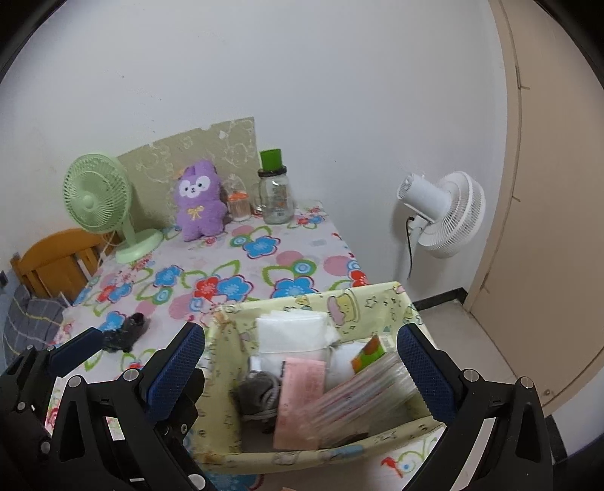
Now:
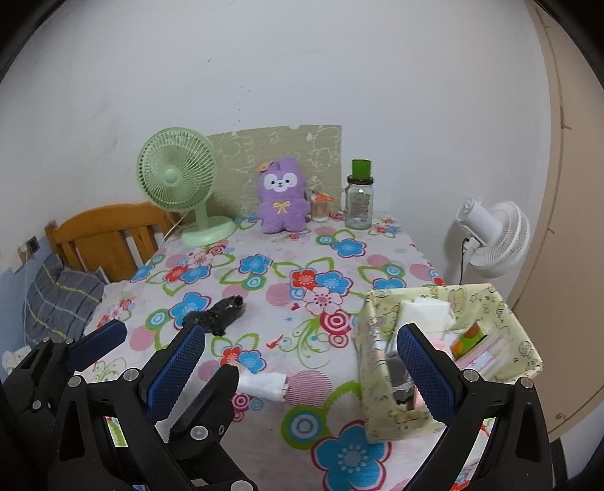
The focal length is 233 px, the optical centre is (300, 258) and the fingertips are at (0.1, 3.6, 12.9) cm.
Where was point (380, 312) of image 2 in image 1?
[239, 328]
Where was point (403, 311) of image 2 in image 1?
[258, 329]
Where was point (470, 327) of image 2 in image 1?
[370, 341]
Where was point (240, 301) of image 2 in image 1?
[140, 318]
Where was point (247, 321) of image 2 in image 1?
[149, 337]
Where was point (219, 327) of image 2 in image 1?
[125, 344]
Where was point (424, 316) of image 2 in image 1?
[283, 334]
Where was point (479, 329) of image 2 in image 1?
[380, 343]
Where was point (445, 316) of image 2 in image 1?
[319, 331]
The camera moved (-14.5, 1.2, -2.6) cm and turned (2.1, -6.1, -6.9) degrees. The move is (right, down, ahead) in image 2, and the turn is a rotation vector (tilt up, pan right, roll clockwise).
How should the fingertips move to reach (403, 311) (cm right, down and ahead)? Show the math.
In image 1: (258, 329)
Lens distortion: too large to triangulate
Depth by eye: about 24.5 cm
Right of the camera: about 12.0 cm
Down from the camera: about 6.1 cm
From the fingertips = (right, down, depth) - fingertips = (12.0, 6.1, 24.5) - (0.1, 3.6, 12.9) = (11.9, 2.5, 11.6) cm
Between the fingers? no
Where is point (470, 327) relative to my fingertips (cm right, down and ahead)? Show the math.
In image 1: (370, 341)
Lens distortion: too large to triangulate
Depth by eye: about 24.2 cm
Right of the camera: about 23.1 cm
Down from the camera: about 9.3 cm
From the fingertips = (right, down, depth) - fingertips = (23.1, 9.3, 24.2) - (0.1, 3.6, 12.9) = (23.0, 5.7, 11.3) cm
Between the fingers? no
